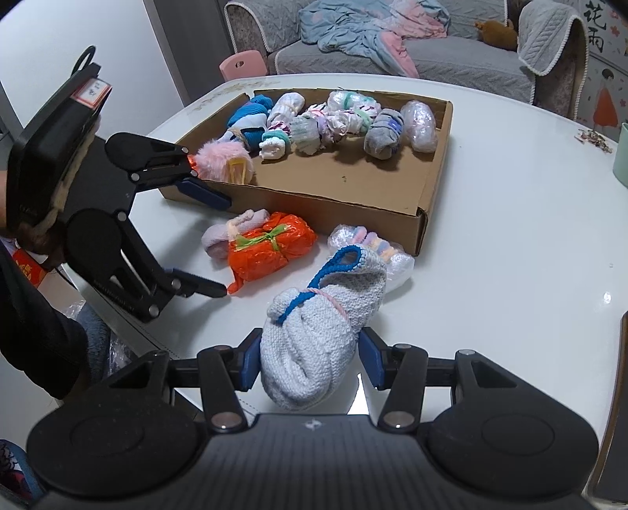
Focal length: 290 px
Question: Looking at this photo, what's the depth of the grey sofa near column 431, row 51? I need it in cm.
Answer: 80.2 cm

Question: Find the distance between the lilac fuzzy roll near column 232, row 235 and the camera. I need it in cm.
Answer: 22.0 cm

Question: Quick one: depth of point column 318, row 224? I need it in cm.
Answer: 22.6 cm

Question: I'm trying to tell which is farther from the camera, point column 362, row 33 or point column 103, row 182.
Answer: point column 362, row 33

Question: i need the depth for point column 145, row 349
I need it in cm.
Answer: 20.0 cm

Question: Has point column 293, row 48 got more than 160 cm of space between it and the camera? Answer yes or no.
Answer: no

